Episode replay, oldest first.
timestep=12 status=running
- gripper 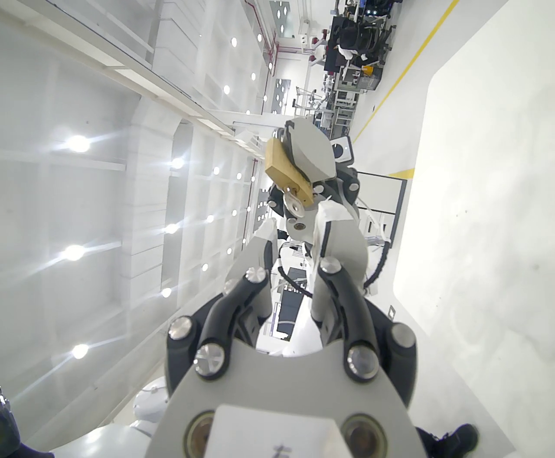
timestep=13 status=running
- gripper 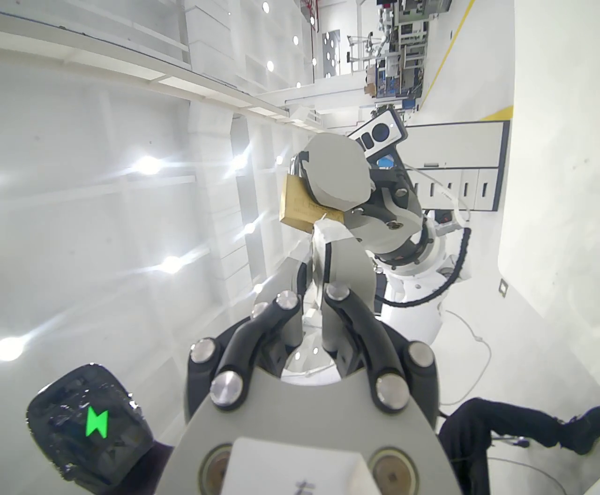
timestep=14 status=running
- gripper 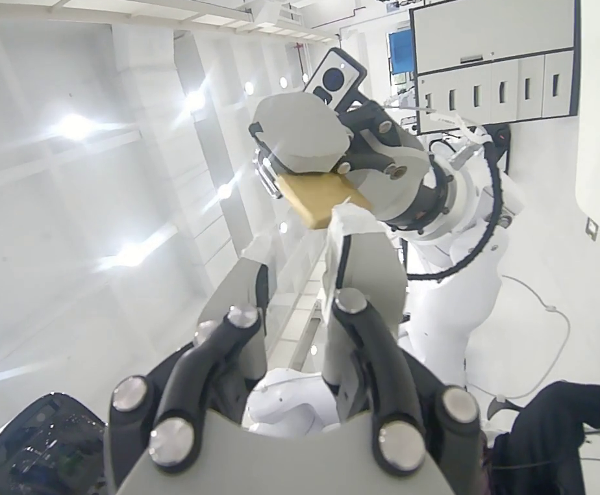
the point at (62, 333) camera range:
2.43 m
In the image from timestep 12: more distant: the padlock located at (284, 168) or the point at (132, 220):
The point at (132, 220)
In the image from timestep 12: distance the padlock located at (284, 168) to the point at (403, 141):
2.75 m
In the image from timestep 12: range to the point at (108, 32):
2.11 m
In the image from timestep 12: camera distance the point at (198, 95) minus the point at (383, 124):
0.49 m
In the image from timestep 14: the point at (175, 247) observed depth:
3.61 m
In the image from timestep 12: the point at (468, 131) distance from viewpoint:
0.36 m
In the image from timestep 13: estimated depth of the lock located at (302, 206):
0.14 m
